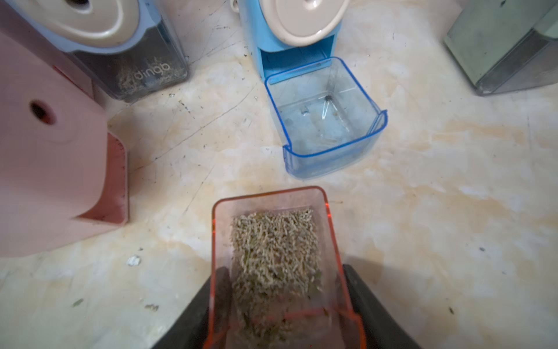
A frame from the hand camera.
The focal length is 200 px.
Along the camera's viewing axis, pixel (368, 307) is 6.8 cm out.
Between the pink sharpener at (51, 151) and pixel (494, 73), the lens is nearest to the pink sharpener at (51, 151).
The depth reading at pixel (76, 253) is 10.8 cm.
